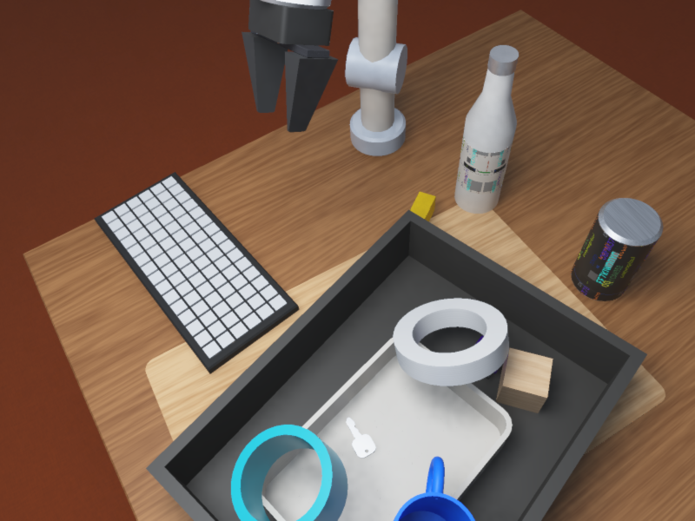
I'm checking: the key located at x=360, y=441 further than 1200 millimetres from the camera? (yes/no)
No
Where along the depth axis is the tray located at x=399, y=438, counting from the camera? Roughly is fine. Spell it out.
Six hundred fourteen millimetres
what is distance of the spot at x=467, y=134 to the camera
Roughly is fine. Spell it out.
Six hundred ninety-four millimetres
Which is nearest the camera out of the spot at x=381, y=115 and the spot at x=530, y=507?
The spot at x=530, y=507
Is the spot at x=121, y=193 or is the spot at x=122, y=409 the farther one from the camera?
The spot at x=121, y=193
